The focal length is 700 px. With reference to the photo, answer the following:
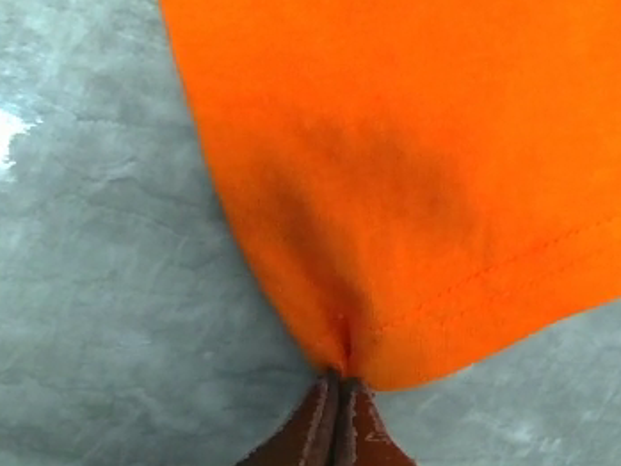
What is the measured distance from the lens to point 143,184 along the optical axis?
0.129 metres

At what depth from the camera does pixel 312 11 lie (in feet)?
0.415

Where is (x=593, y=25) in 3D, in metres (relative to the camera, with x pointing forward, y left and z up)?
(0.138, -0.056, 0.041)

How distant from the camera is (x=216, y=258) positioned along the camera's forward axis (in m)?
0.136

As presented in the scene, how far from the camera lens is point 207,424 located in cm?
14.6

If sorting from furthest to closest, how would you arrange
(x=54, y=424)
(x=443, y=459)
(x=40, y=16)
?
(x=443, y=459) → (x=54, y=424) → (x=40, y=16)

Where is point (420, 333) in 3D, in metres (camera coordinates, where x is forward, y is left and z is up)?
(0.147, -0.024, -0.022)

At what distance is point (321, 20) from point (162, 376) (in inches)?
2.93

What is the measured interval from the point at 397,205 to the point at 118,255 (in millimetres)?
54

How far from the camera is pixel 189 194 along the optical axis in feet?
0.431

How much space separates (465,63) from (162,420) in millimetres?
93

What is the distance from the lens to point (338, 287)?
0.141 meters

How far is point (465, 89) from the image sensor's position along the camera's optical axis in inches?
5.35

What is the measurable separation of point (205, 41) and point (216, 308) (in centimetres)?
5.0

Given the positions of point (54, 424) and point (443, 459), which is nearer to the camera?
point (54, 424)

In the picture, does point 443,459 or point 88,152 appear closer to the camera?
point 88,152

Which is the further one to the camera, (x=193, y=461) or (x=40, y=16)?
(x=193, y=461)

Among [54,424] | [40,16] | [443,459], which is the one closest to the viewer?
[40,16]

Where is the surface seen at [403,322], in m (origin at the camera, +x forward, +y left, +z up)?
(0.145, -0.020, -0.019)

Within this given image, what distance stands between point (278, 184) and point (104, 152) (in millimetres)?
31

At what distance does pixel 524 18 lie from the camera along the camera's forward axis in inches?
5.29

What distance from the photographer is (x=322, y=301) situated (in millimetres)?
142
